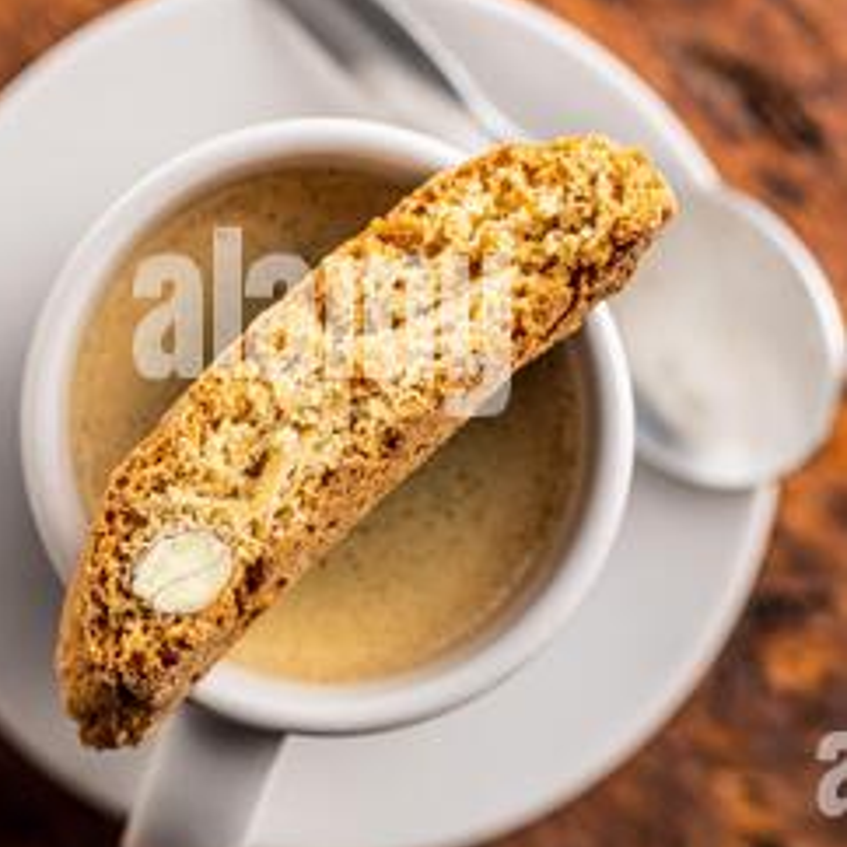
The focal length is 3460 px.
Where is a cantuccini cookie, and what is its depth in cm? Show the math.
Pixel: (341, 411)
Edges: (61, 677), (614, 145)
Apparent span = sqrt((614 - 61)^2 + (677 - 145)^2) = 767 px
Physical span: about 8.1 cm
Depth = focal length * physical span / apparent span = 3460 * 8.1 / 767 = 36.5 cm
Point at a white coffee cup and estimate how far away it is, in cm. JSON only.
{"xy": [253, 701], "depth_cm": 40.0}
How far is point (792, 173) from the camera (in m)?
0.447
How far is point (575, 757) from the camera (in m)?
0.432
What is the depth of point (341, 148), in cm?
39.5
